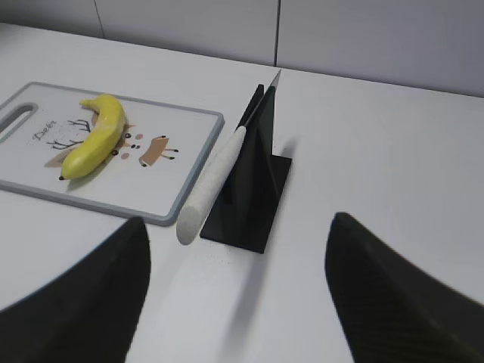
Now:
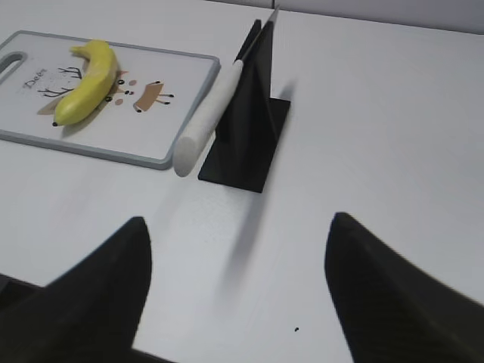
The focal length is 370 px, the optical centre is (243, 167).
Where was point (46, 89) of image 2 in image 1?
[55, 141]
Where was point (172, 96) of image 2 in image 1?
[176, 151]
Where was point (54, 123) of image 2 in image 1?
[60, 177]
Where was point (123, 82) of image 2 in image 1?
[130, 135]
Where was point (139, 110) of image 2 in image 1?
[144, 165]
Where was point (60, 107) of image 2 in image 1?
[68, 161]
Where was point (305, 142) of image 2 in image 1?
[307, 201]
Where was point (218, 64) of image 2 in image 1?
[222, 120]
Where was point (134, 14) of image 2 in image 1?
[144, 69]
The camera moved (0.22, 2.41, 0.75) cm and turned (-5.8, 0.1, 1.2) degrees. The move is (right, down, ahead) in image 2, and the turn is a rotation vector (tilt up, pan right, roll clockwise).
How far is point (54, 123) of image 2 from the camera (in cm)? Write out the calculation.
Same point in image 1: (60, 177)
Lens distortion: small
Without the rotation = (60, 177) rotated by (5.8, -0.1, -1.2) degrees = (59, 143)
Shift in y = 143 - 123 = 20 px
Pixels from centre = 143 - 167 = -24 px
Depth = (focal length * move down - pixels from centre * move ahead) / shift = (370 * 2.41 - (-24) * 0.75) / 20 = (891.7 - (-18)) / 20 = 909.7 / 20 = 45.5 cm
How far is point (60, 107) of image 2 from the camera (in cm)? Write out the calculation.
Same point in image 1: (68, 161)
Lens distortion: small
Without the rotation = (68, 161) rotated by (5.8, -0.1, -1.2) degrees = (66, 127)
Shift in y = 127 - 107 = 20 px
Pixels from centre = 127 - 167 = -40 px
Depth = (focal length * move down - pixels from centre * move ahead) / shift = (370 * 2.41 - (-40) * 0.75) / 20 = (891.7 - (-30)) / 20 = 921.7 / 20 = 46.1 cm
